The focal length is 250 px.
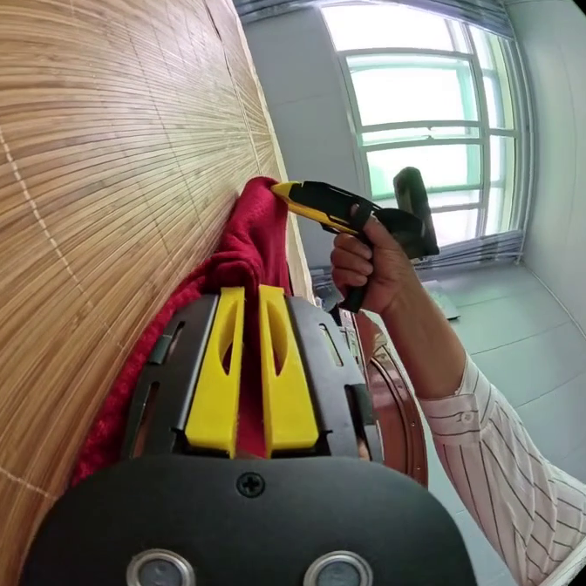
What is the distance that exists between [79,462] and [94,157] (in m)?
0.131

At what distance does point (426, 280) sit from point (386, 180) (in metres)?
1.281

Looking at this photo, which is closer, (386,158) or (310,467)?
(310,467)

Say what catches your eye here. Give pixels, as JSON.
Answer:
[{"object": "sweater", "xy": [248, 242]}, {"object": "striped sleeve", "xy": [517, 468]}, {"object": "window", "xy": [431, 129]}]

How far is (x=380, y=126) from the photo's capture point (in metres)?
2.058

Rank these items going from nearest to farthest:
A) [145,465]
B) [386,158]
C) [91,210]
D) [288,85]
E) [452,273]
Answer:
[145,465]
[91,210]
[288,85]
[386,158]
[452,273]

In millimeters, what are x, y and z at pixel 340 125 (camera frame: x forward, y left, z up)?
(1961, -495, 1531)

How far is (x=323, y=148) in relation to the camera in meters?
2.083

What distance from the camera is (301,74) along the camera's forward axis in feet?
5.513

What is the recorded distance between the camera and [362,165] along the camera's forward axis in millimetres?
2192

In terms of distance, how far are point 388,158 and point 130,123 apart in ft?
9.002

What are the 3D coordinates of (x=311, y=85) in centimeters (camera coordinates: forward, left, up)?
(174.5, -24.9, 183.5)

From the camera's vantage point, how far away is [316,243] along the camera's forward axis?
2.685 meters

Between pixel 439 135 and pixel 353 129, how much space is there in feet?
3.337

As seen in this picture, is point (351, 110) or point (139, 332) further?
point (351, 110)

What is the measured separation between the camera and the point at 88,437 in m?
0.061

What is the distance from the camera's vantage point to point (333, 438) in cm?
6.4

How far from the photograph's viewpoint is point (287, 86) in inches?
68.51
